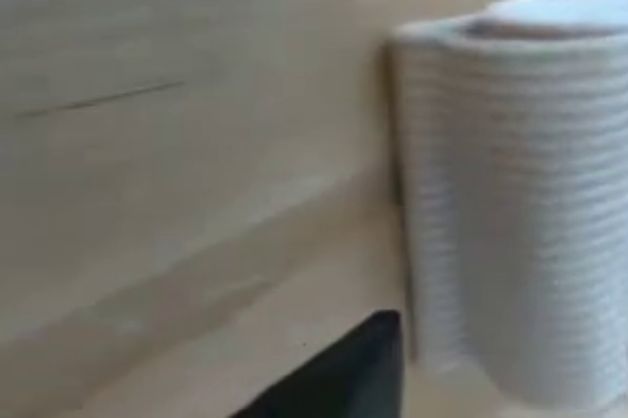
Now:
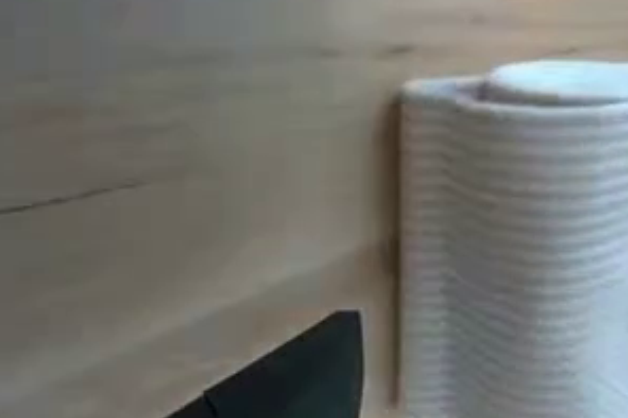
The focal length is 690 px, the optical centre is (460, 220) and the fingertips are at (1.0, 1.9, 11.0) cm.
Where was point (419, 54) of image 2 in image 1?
out of view
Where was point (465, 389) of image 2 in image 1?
[478, 334]
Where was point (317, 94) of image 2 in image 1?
out of view
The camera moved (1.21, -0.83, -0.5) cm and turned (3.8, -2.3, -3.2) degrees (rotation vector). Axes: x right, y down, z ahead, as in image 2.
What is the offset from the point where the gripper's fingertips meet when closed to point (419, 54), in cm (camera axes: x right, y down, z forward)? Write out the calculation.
Same point in image 1: out of view, so can't triangulate
Depth by eye ≈ 13.8 cm
Right of the camera = (x - centre x) × depth / focal length = (419 - 460) × 13.8 / 690 = -0.8 cm
Down from the camera = (y - centre y) × depth / focal length = (54 - 220) × 13.8 / 690 = -3.3 cm
From the fingertips = (right, down, depth) - fingertips = (-0.8, -3.3, 13.8) - (1.0, 1.9, 11.0) = (-1.8, -5.2, 2.8) cm
Is that point where the fingertips would close? no
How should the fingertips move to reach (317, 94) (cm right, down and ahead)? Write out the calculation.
Same point in image 1: out of view, so can't triangulate
Depth by eye ≈ 12.3 cm
Right of the camera = (x - centre x) × depth / focal length = (317 - 460) × 12.3 / 690 = -2.5 cm
Down from the camera = (y - centre y) × depth / focal length = (94 - 220) × 12.3 / 690 = -2.2 cm
From the fingertips = (right, down, depth) - fingertips = (-2.5, -2.2, 12.3) - (1.0, 1.9, 11.0) = (-3.5, -4.1, 1.3) cm
Is that point where the fingertips would close? no
